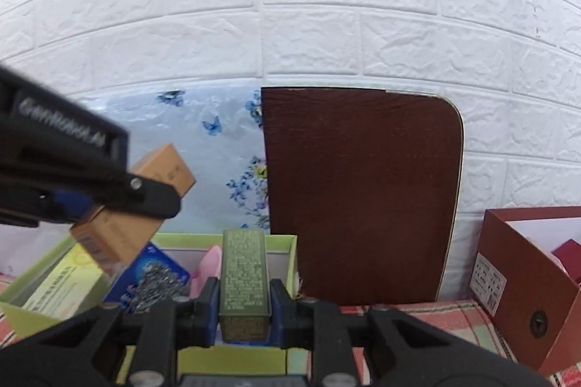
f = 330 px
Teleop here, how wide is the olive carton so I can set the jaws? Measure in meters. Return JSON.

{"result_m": 0.02}

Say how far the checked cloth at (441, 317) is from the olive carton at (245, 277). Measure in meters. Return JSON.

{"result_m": 0.29}

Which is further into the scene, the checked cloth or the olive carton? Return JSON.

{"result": "checked cloth"}

